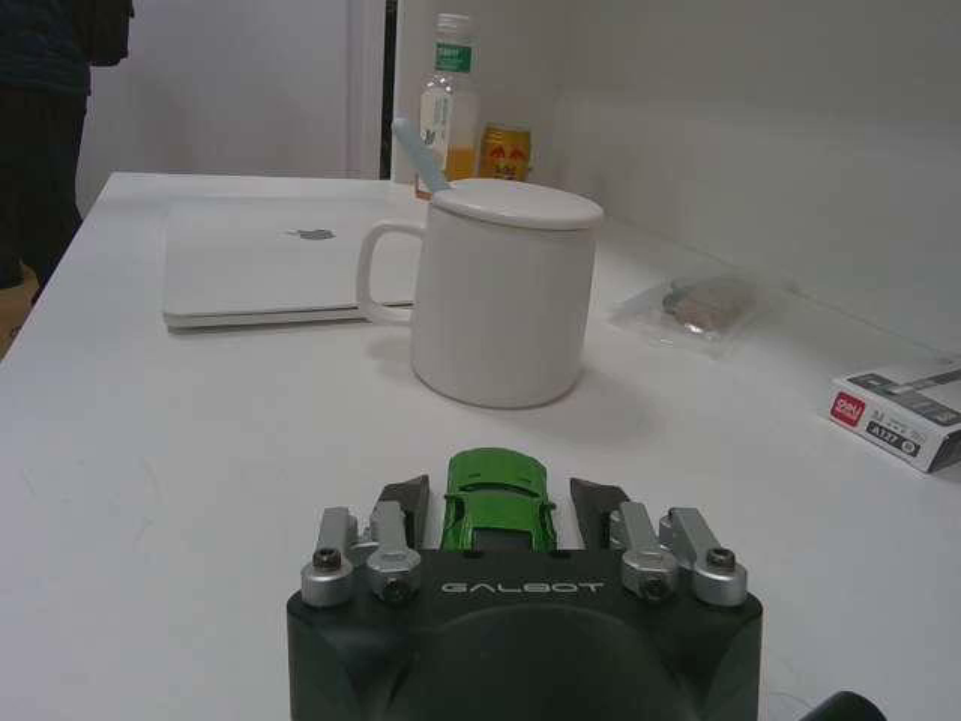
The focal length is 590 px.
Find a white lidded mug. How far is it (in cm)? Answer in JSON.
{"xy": [503, 293], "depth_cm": 26.6}
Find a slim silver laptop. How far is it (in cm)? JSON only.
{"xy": [287, 263], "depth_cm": 42.1}
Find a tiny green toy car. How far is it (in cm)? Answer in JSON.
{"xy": [499, 500], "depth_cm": 19.4}
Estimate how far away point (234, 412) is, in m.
0.264
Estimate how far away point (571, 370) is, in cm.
30.2
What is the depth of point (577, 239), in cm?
26.5
